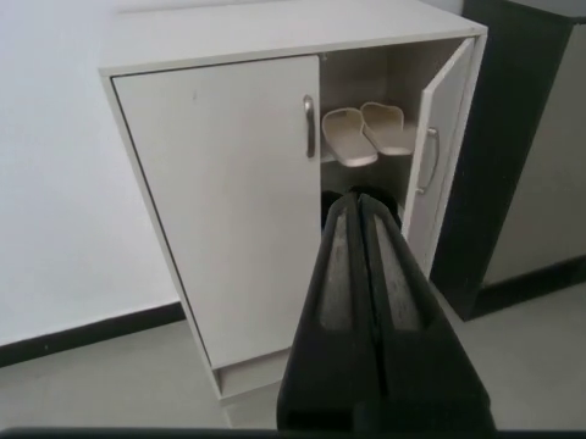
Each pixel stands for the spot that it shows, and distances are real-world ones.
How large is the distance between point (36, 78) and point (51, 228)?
0.299 m

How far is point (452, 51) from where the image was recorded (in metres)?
0.568

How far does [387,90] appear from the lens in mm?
830

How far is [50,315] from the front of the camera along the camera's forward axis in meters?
0.965

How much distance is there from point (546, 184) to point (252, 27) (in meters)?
0.619

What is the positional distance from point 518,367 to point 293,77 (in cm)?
87.4

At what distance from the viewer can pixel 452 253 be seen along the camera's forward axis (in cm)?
100.0

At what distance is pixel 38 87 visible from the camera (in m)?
0.683

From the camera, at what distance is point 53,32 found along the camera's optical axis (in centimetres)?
64.4

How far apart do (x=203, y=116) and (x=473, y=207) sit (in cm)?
64.8

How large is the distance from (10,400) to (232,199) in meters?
0.797

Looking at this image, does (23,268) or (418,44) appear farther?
(23,268)

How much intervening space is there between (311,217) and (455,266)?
54.7cm

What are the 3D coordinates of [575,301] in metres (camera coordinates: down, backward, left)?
(0.231, -1.054, -0.790)

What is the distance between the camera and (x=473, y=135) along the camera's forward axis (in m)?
0.825

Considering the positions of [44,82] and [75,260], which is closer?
[44,82]

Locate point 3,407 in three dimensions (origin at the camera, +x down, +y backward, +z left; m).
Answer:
(0.418, -0.938, 0.638)

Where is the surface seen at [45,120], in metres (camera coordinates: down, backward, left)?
(-0.167, -0.713, 0.414)

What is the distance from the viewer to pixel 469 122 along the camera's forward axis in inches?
32.81

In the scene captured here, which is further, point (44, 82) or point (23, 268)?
point (23, 268)

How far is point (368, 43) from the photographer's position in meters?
0.480
